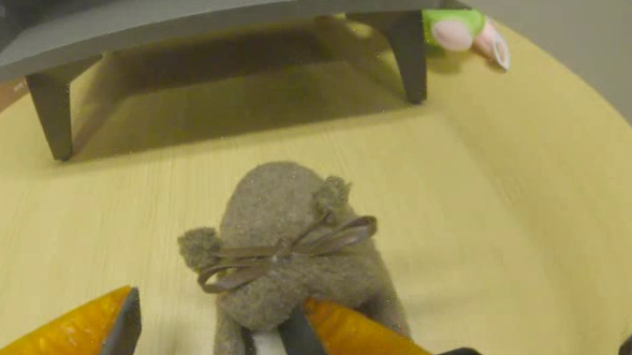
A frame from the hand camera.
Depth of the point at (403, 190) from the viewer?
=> 25.5cm
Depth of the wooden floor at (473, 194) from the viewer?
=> 25.0cm
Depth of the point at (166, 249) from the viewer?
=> 21.1cm
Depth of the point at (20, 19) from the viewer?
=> 19.7cm
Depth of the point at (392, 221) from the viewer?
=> 23.2cm
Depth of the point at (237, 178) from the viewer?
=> 26.6cm
